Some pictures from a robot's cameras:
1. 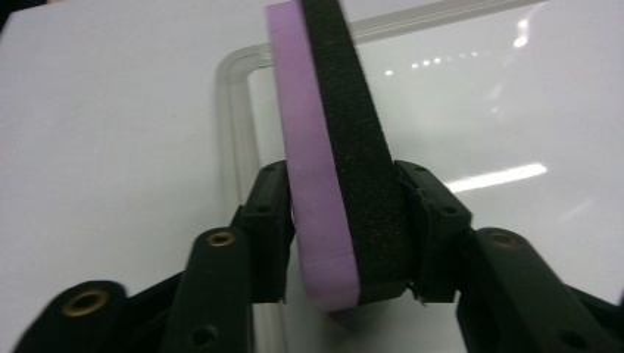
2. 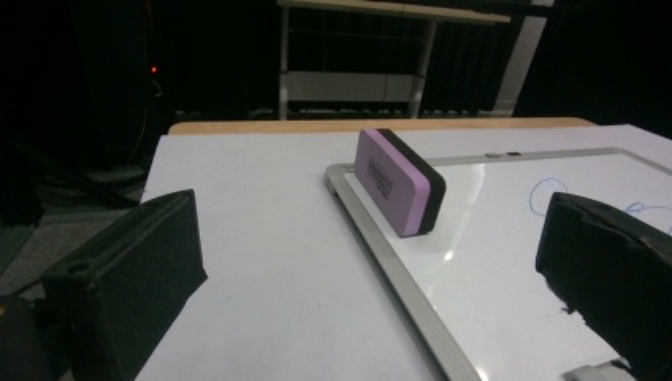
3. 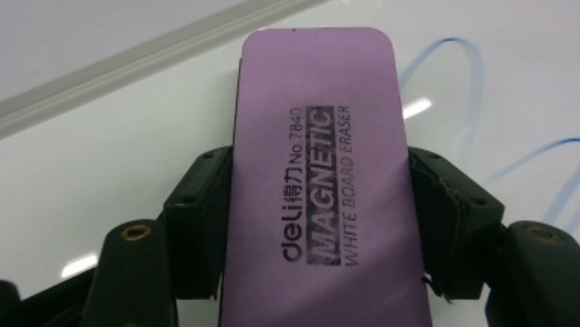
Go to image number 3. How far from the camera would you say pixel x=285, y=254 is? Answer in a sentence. Pixel x=285, y=254 has a depth from the camera of 3.1 inches.
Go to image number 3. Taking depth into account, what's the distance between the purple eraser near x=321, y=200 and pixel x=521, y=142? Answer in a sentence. A straight line from the purple eraser near x=321, y=200 to pixel x=521, y=142 would be 3.6 inches long.
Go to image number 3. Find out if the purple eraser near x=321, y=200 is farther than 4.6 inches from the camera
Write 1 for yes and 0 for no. 0
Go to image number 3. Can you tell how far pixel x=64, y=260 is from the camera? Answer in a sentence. The camera's distance to pixel x=64, y=260 comes out to 4.5 inches.
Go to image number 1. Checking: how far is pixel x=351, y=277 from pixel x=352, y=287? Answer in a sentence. The distance from pixel x=351, y=277 to pixel x=352, y=287 is 0.1 inches.
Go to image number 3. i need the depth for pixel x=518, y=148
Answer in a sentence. The range from the camera to pixel x=518, y=148 is 4.9 inches.
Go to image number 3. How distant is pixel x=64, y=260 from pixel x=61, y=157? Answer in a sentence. The vector from pixel x=61, y=157 to pixel x=64, y=260 has a length of 1.6 inches.
